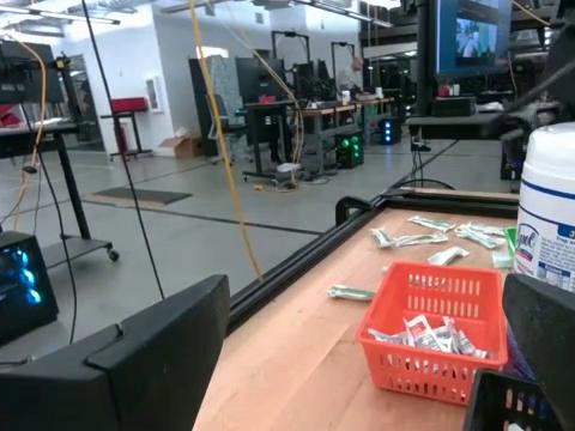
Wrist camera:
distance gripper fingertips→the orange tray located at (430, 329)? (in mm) 281 mm
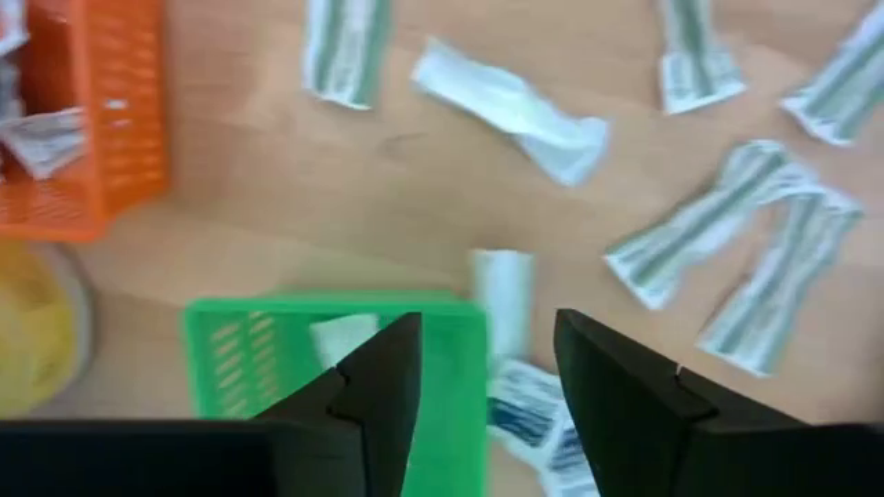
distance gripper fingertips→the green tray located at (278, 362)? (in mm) 158 mm
